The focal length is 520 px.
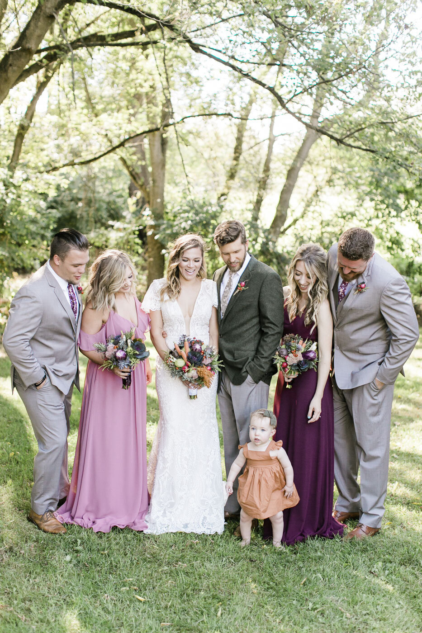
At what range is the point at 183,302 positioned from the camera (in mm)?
4547

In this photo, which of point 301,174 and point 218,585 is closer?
point 218,585

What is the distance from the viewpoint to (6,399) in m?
7.59

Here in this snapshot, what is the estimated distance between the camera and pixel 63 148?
1198 cm

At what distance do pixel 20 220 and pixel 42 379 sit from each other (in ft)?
23.2

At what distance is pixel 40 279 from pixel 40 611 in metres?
2.33

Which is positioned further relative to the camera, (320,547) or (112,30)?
(112,30)

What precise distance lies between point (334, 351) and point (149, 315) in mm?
1643

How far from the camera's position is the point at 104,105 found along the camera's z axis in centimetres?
1201

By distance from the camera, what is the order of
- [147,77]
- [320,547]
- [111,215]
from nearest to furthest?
1. [320,547]
2. [147,77]
3. [111,215]

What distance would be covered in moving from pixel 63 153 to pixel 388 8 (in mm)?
8164

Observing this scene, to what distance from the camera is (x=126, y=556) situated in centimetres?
397

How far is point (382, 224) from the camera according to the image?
13375 millimetres

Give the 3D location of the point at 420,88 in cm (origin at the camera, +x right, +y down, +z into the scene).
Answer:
(278, -303, 696)

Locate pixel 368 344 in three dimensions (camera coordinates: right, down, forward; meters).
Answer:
(1.30, 0.23, 4.32)

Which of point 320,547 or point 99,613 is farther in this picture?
point 320,547

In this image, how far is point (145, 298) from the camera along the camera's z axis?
457 cm

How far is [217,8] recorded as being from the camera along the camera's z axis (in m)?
5.86

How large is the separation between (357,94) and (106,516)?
5676mm

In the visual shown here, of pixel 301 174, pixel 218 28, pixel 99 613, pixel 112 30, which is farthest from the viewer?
pixel 301 174

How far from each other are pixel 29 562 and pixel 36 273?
7.16 ft

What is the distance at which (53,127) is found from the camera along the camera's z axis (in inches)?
497

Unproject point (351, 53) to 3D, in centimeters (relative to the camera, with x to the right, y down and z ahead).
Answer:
(155, -290, 578)
